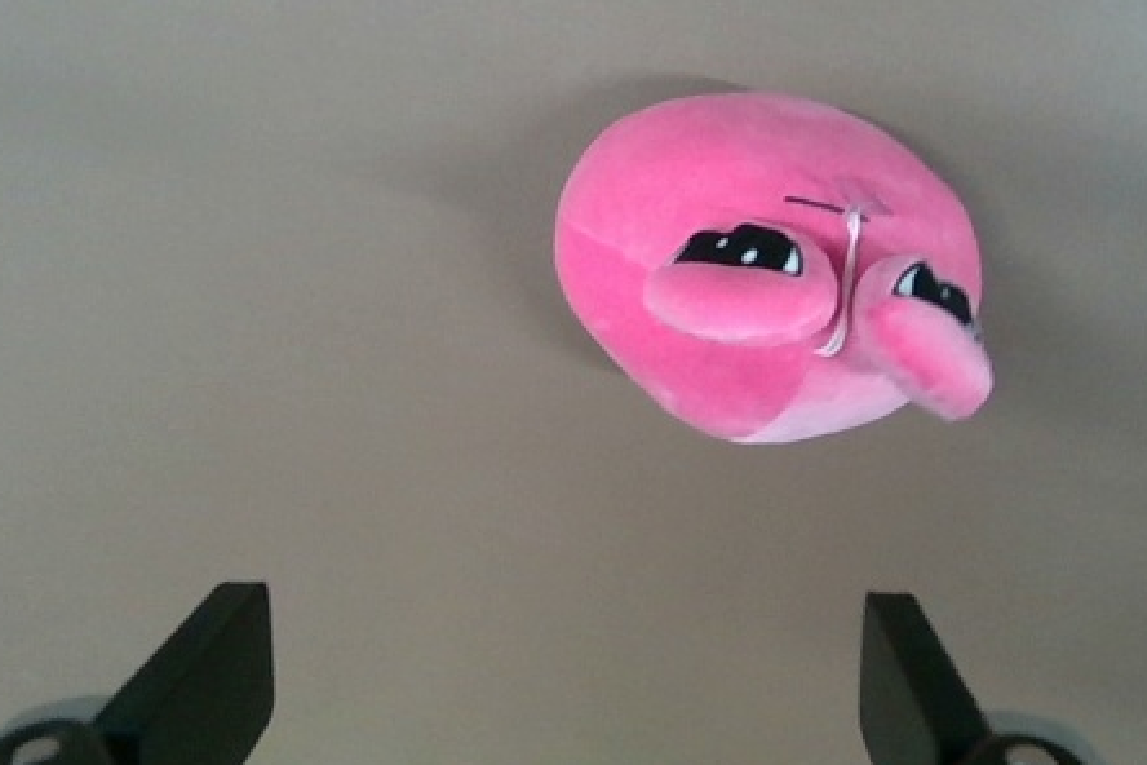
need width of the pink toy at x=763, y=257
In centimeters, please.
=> ~17.7 centimeters
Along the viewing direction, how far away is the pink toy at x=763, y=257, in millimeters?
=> ~331 millimeters
